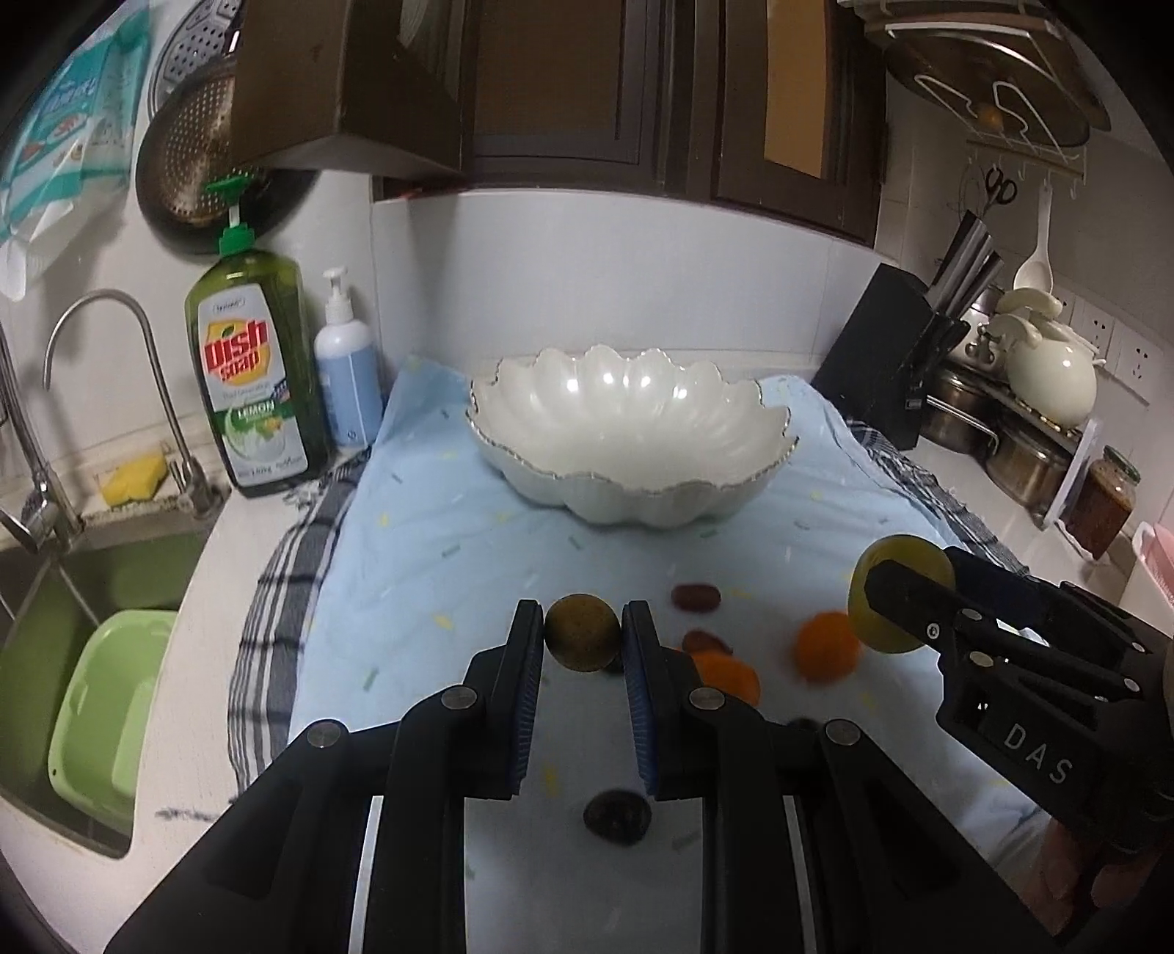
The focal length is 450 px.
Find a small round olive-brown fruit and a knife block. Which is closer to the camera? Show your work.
Small round olive-brown fruit: pixel (582, 633), depth ≈ 11.9 cm
Knife block: pixel (892, 360), depth ≈ 44.4 cm
Comparison: 11.9 < 44.4
Closer to the camera: small round olive-brown fruit
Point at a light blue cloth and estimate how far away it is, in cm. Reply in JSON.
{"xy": [441, 529], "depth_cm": 32.9}
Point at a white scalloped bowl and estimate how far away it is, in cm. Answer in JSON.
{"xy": [646, 503], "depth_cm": 28.8}
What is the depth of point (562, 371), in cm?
47.7
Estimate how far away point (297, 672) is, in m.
0.216
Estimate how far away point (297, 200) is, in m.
0.305
